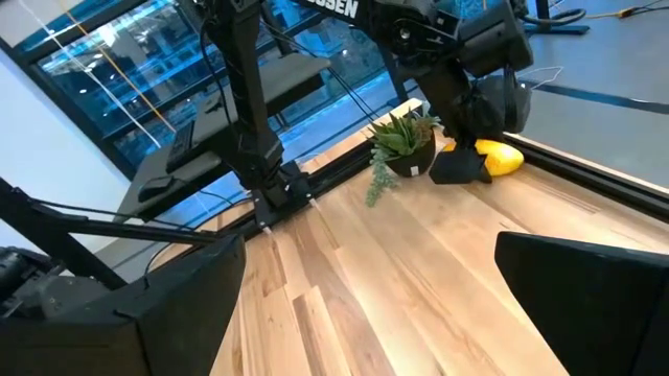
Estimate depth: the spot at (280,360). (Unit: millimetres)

Depth: 420 millimetres.

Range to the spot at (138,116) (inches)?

129.1 inches from the camera.

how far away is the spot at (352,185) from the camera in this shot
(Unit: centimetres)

Estimated at 66.6 centimetres.

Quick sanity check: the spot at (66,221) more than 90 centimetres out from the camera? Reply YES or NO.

NO

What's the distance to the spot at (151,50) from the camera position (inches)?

121.3 inches or so.

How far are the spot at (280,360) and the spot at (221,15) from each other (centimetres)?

Looks like 45.9 centimetres.

